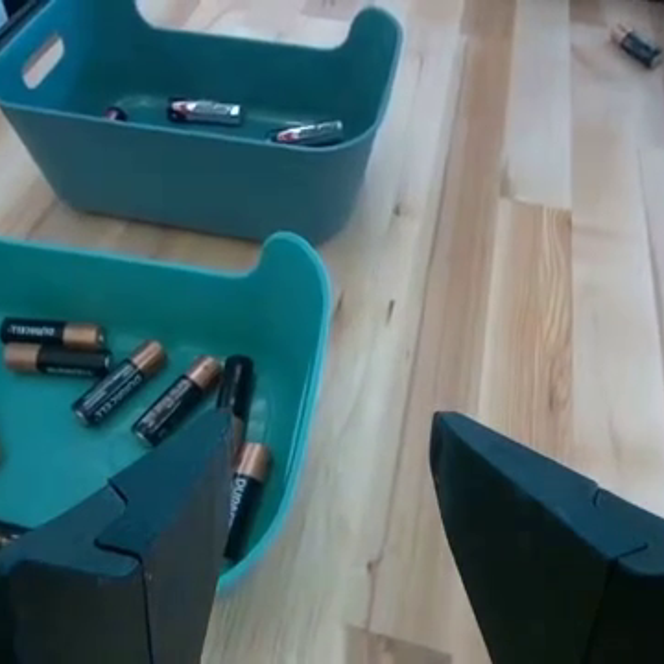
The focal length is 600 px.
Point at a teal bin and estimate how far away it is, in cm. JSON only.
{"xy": [201, 177], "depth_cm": 30.0}
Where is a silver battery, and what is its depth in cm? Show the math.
Position in the image: (198, 111)
Edge pixels: (168, 109), (242, 114)
Span in pixels = sqrt((242 - 168)**2 + (114 - 109)**2) = 74 px
True span ~ 5.0 cm
Depth = focal length * true span / span in pixels = 600 * 5.0 / 74 = 40.5 cm
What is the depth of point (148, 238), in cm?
34.6
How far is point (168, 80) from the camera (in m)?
0.406
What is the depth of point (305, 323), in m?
0.242
